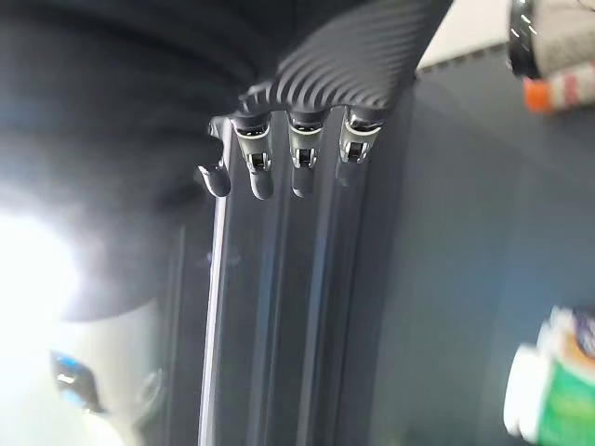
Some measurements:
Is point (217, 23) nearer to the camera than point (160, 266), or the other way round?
point (217, 23)
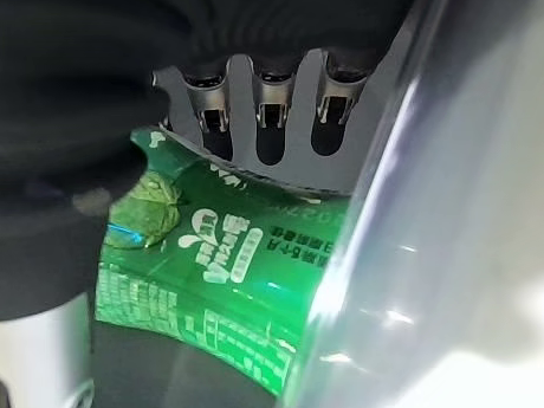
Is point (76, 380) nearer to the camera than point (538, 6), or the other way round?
point (76, 380)
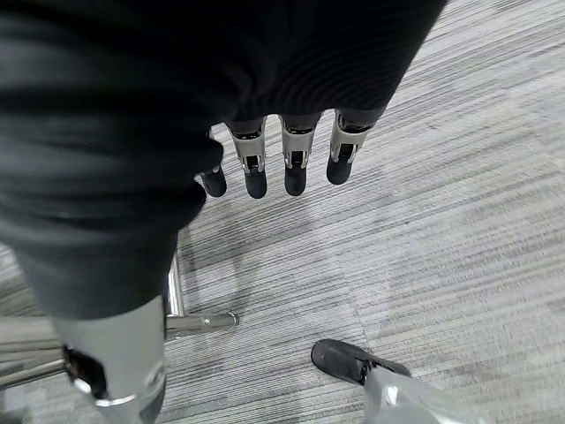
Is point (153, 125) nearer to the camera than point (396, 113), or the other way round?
point (153, 125)
